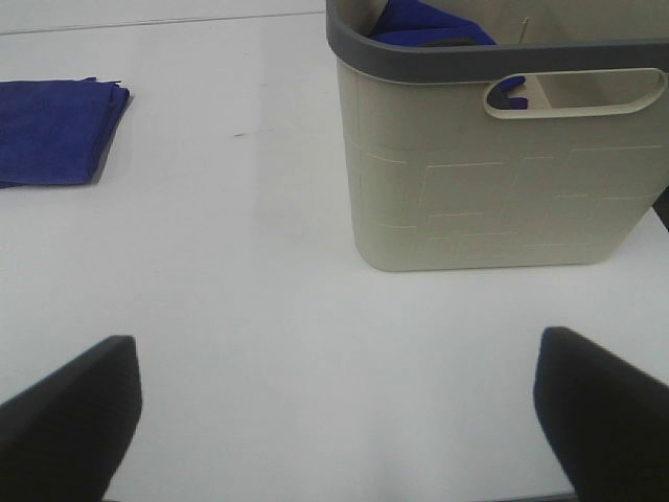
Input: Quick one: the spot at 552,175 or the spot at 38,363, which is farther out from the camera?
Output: My answer is the spot at 38,363.
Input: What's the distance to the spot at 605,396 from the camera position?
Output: It's 9.4 cm away.
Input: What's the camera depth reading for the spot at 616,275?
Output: It's roughly 42.6 cm from the lens.
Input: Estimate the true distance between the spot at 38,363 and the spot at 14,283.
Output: Somewhere around 8.5 cm.
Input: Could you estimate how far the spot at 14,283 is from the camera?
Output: Depth: 43.9 cm.
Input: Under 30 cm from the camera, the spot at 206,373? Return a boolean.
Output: False
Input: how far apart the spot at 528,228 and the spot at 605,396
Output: approx 30.4 cm
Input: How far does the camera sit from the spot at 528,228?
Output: Maybe 38.2 cm.
